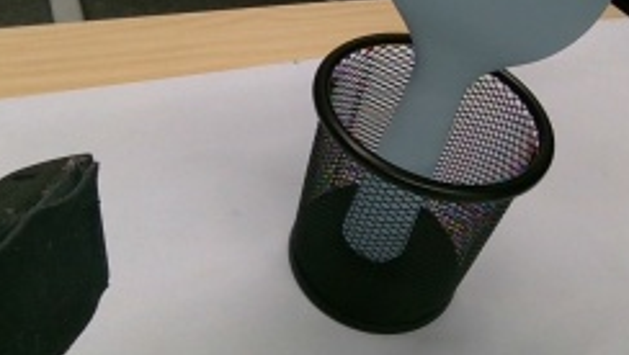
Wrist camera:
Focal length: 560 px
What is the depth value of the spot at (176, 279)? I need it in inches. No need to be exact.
10 inches
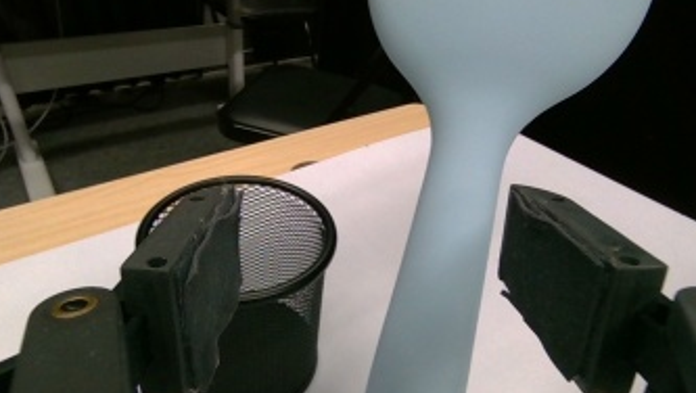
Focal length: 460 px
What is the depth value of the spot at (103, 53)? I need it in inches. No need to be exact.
57 inches
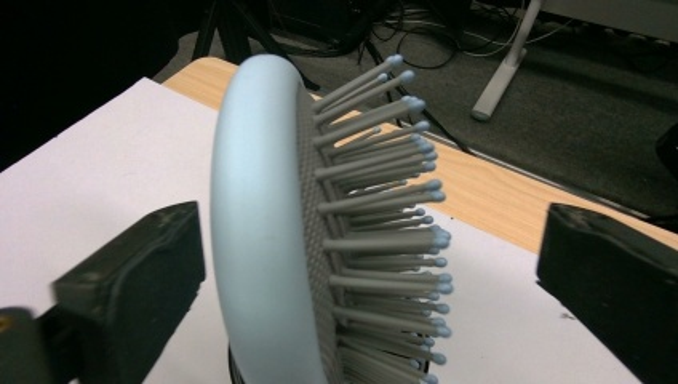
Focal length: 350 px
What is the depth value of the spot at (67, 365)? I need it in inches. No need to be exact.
2 inches
